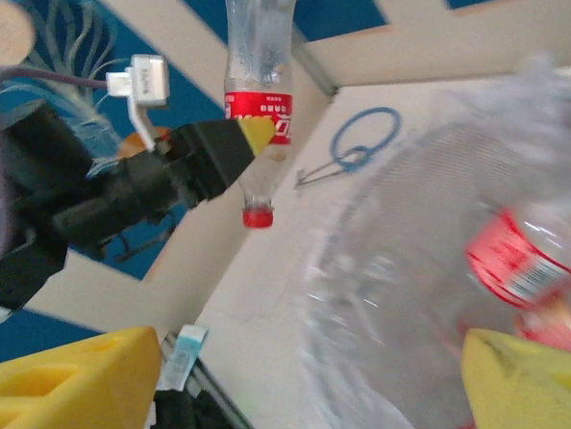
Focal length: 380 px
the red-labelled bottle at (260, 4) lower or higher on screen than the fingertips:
higher
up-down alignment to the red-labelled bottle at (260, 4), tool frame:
up by 9 cm
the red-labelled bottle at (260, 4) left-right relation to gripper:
left
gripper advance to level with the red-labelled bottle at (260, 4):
30 cm
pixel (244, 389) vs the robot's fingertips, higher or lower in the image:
lower
